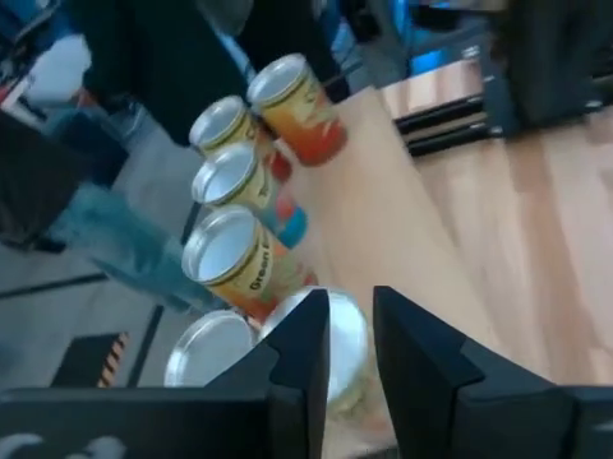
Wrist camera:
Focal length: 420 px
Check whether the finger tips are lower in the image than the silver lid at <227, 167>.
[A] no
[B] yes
B
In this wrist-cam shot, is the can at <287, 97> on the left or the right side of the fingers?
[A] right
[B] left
B
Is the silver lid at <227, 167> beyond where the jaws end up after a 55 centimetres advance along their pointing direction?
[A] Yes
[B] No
B
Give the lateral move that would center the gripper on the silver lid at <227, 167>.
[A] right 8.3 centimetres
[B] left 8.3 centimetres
B
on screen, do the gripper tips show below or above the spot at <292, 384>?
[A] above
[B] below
A
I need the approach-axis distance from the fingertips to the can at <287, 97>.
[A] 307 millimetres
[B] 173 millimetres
A
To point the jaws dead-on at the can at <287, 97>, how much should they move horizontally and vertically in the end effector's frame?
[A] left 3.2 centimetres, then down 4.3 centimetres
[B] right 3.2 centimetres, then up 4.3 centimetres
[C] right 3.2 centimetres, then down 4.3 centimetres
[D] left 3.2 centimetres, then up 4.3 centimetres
D
